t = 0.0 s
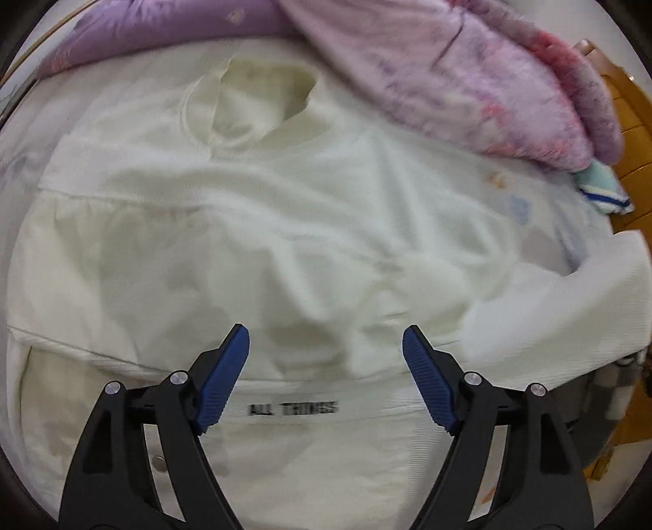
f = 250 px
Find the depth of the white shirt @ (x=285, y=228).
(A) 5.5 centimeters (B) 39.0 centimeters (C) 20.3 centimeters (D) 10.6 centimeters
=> (C) 20.3 centimeters
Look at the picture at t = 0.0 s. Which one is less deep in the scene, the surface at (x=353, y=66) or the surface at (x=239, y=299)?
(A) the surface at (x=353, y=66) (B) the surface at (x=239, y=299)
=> (B) the surface at (x=239, y=299)
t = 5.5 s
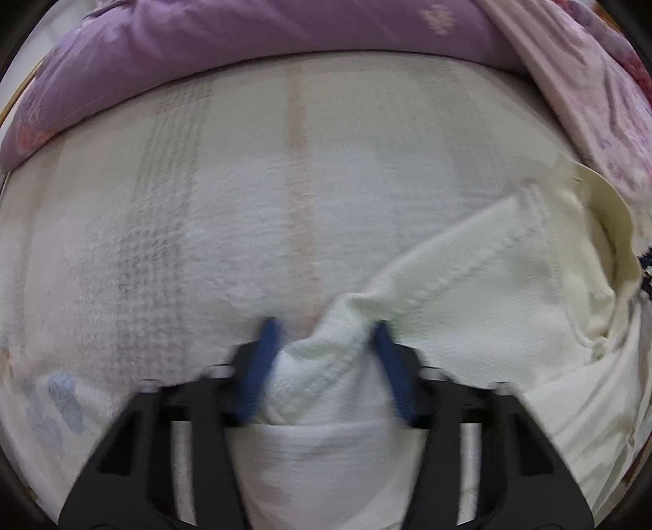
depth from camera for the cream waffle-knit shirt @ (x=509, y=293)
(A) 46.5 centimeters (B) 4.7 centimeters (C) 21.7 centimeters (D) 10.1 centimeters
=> (D) 10.1 centimeters
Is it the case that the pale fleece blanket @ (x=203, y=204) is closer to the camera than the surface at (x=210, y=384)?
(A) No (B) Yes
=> (A) No
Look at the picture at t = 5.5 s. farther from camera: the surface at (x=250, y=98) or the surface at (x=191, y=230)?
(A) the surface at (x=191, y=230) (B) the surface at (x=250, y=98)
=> (B) the surface at (x=250, y=98)
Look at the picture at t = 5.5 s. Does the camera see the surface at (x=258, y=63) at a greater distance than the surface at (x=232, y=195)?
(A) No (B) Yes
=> (B) Yes
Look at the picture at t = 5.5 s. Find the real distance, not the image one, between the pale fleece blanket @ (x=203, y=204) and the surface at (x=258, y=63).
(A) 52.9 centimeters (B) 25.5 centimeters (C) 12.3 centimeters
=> (C) 12.3 centimeters
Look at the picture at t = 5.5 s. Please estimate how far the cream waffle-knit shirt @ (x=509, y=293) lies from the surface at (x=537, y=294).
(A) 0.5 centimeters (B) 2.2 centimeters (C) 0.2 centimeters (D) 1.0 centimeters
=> (B) 2.2 centimeters
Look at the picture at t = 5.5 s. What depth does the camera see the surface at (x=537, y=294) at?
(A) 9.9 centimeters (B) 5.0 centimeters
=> (A) 9.9 centimeters
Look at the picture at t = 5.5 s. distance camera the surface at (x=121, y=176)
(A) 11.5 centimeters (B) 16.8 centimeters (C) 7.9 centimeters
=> (A) 11.5 centimeters
